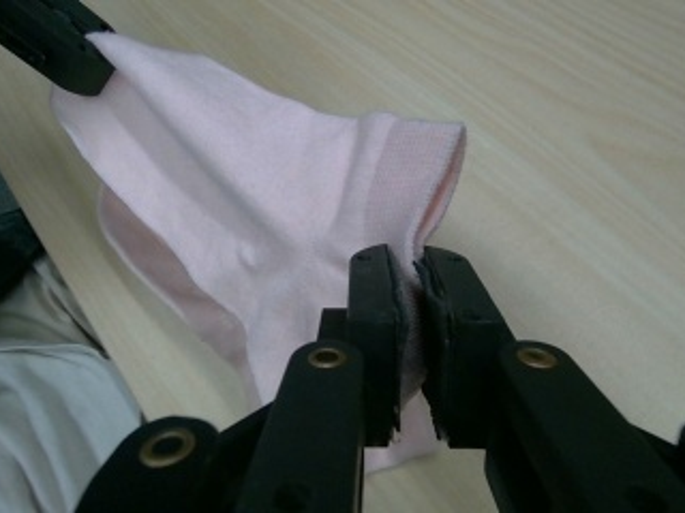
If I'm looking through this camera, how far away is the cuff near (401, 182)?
Maybe 4.3 in.

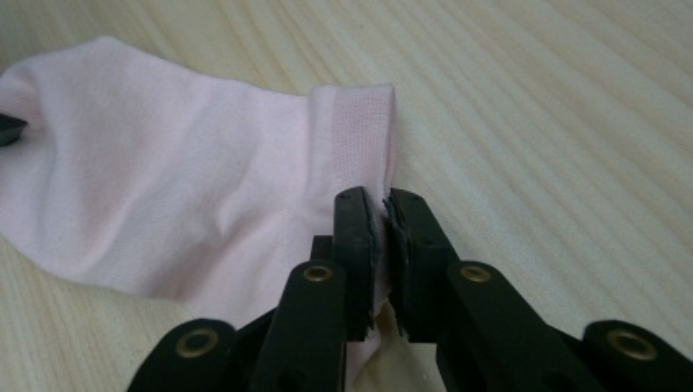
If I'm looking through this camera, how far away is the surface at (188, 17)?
Maybe 5.6 in.

